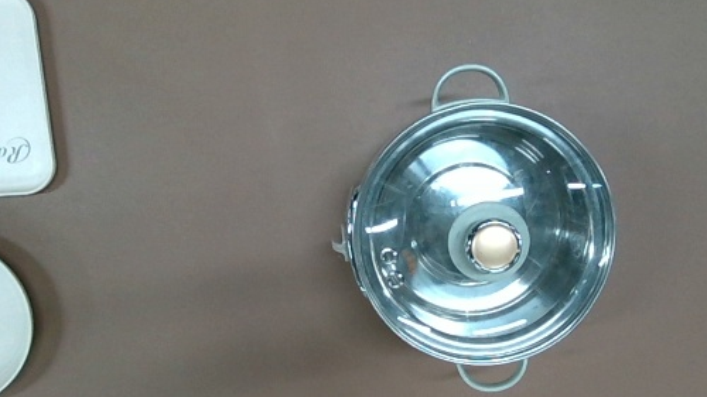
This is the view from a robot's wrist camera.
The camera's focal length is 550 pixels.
Distance of the pot at <482, 243> relative to the tray at <2, 88>? I need it in millimetres. 548 millimeters.
Before I do anything, I need to know how wide the pot at <482, 243> is. I need it in millimetres. 246 millimeters.
Range to the tray at <2, 88>? I need it in millimetres. 585 millimeters.
